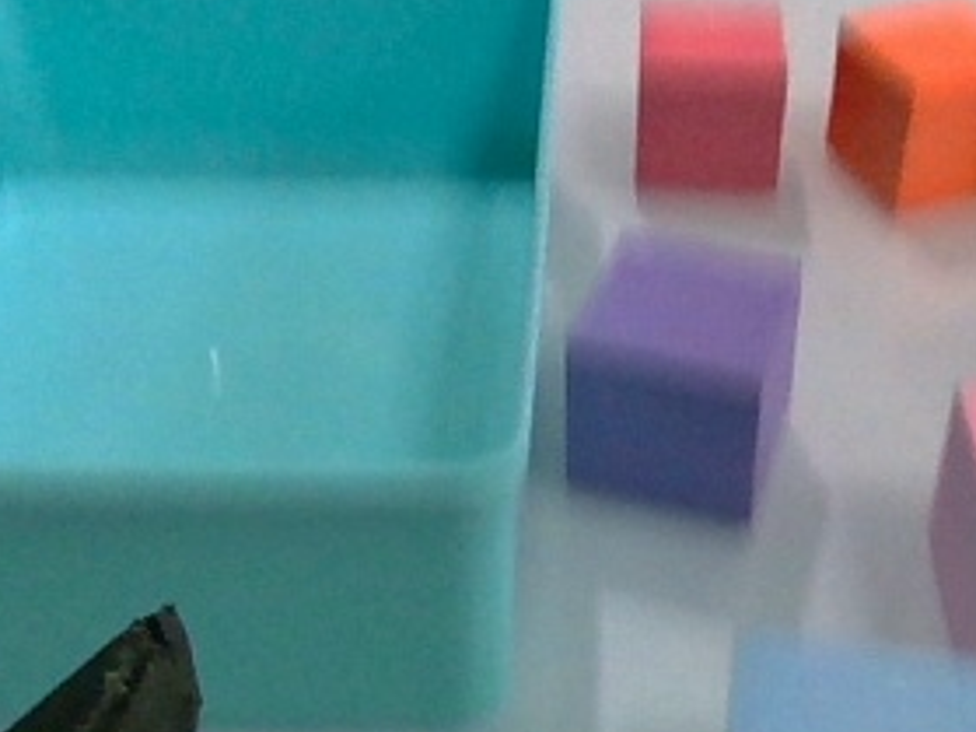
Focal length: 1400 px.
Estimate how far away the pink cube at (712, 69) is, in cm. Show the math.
True span: about 7.8 cm
Edges: (707, 191), (716, 2)
Span in pixels = sqrt((716 - 707)^2 + (191 - 2)^2) = 189 px
Depth = focal length * true span / span in pixels = 1400 * 7.8 / 189 = 57.8 cm
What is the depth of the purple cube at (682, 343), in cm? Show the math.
True span: about 8.0 cm
Edges: (656, 503), (699, 244)
Span in pixels = sqrt((699 - 656)^2 + (503 - 244)^2) = 263 px
Depth = focal length * true span / span in pixels = 1400 * 8.0 / 263 = 42.6 cm
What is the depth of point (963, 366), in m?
0.495
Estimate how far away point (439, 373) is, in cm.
48.8
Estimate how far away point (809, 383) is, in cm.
48.7
